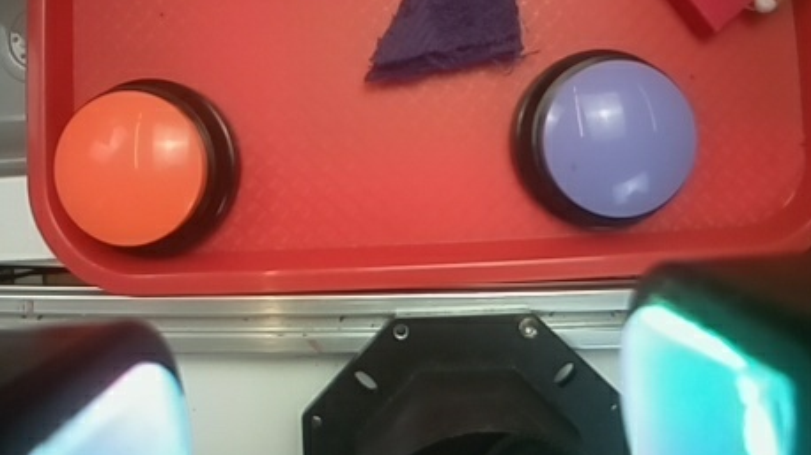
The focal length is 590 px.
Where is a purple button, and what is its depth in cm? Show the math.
Location: (606, 126)
Edges: (516, 138), (695, 138)
Span in the image = 695 − 516 = 179 px
Physical span ≈ 8.1 cm
Distance = focal length × physical span ÷ span in the image = 590 × 8.1 ÷ 179 = 26.7 cm
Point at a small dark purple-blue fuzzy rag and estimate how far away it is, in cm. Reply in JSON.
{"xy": [457, 16], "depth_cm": 28.1}
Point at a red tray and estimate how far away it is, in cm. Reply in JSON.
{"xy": [378, 188], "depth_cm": 29.2}
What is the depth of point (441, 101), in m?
0.295
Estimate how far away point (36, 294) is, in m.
0.286
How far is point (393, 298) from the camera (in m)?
0.285
